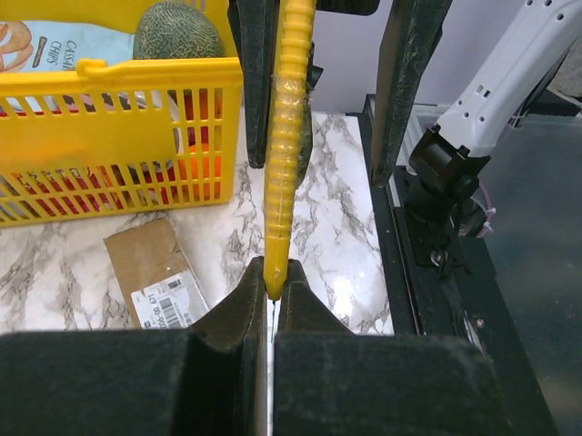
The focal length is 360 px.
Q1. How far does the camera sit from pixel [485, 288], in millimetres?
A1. about 483 millimetres

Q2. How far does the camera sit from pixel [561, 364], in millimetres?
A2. about 426 millimetres

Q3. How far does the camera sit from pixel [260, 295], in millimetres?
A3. about 101 millimetres

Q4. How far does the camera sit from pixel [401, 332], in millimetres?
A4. about 442 millimetres

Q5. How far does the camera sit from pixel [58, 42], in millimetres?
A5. about 477 millimetres

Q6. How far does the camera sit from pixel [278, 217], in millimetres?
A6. about 109 millimetres

